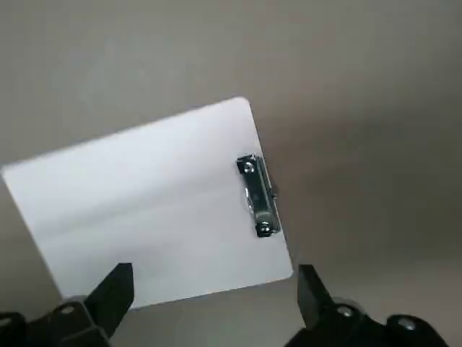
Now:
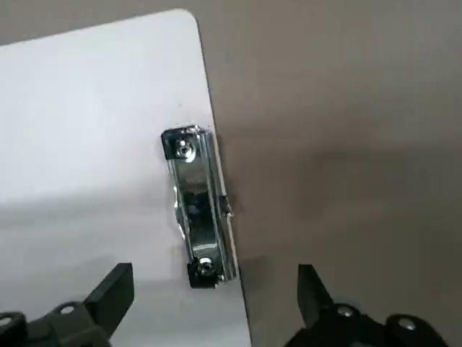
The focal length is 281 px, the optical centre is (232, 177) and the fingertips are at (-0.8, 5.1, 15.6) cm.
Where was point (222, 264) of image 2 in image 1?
[273, 223]
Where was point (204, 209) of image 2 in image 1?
[261, 196]
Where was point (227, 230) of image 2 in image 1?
[274, 206]
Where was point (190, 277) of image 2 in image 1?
[257, 232]
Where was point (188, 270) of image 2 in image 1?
[256, 228]
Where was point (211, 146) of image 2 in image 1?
[262, 164]
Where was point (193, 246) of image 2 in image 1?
[256, 214]
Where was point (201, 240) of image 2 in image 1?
[260, 210]
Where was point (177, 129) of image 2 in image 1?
[243, 157]
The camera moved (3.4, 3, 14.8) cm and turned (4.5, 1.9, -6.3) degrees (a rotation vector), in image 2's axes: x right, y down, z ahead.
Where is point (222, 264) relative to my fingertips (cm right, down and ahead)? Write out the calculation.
In image 1: (273, 223)
Lens distortion: small
Corrected for the turn = (273, 223) rotated by (-4.5, -1.9, 6.3) degrees = (258, 250)
Parallax in x = 258 − 222 = 36 px
Pixels from centre = 258 − 232 = 26 px
Depth = (focal length × move right − pixels from centre × move ahead) / parallax = (281 × 3.4 − 26 × 14.8) / 36 = (955.4 − 384.8) / 36 = 570.6 / 36 = 15.9 cm
Right of the camera = (x − centre x) × depth / focal length = (222 − 232) × 15.9 / 281 = -0.6 cm
Down from the camera = (y − centre y) × depth / focal length = (264 − 177) × 15.9 / 281 = 4.9 cm
From the fingertips = (right, down, depth) − fingertips = (-0.6, 4.9, 15.9) − (-0.8, 5.1, 15.6) = (0.2, -0.2, 0.3) cm
Between the fingers? yes
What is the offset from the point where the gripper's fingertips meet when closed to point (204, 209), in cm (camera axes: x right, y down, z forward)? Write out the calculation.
In image 1: (261, 196)
Lens distortion: small
Corrected for the turn = (261, 196) rotated by (-4.5, -1.9, 6.3) degrees = (248, 221)
Parallax in x = 248 − 204 = 44 px
Pixels from centre = 248 − 232 = 16 px
Depth = (focal length × move right − pixels from centre × move ahead) / parallax = (281 × 3.4 − 16 × 14.8) / 44 = (955.4 − 236.8) / 44 = 718.6 / 44 = 16.3 cm
Right of the camera = (x − centre x) × depth / focal length = (204 − 232) × 16.3 / 281 = -1.6 cm
Down from the camera = (y − centre y) × depth / focal length = (209 − 177) × 16.3 / 281 = 1.9 cm
From the fingertips = (right, down, depth) − fingertips = (-1.6, 1.9, 16.3) − (-0.8, 5.1, 15.6) = (-0.8, -3.2, 0.7) cm
Between the fingers? no
